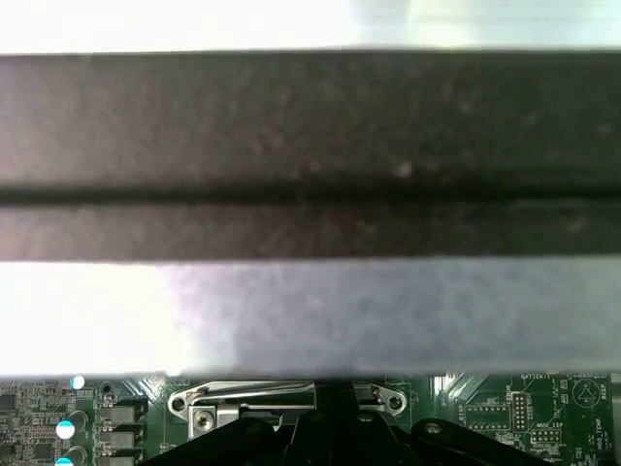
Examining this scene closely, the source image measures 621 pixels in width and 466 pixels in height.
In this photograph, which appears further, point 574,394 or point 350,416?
point 574,394

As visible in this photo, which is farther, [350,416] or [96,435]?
[96,435]

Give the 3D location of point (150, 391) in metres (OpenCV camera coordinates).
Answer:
(-0.070, 0.067, 0.166)

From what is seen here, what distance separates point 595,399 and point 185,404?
0.180 m

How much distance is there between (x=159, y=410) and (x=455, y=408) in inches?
5.09

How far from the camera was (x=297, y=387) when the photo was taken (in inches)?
6.53

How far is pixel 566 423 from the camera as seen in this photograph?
167 millimetres

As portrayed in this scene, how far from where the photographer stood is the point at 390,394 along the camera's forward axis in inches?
6.53

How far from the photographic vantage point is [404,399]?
166mm

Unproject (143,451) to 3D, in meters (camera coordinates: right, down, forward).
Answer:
(-0.073, 0.093, 0.164)

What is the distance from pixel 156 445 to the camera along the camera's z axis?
0.165m

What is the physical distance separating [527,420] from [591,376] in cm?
3.5

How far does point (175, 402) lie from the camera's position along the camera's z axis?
16.6 centimetres

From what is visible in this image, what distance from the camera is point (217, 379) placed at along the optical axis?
160mm

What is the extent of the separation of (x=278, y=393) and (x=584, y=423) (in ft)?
0.443

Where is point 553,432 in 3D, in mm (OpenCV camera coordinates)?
(106, 85, 166)

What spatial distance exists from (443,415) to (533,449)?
42 mm

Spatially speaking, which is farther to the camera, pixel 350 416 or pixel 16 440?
pixel 16 440

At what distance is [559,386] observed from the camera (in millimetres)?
168

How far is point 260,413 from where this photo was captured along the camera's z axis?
163mm
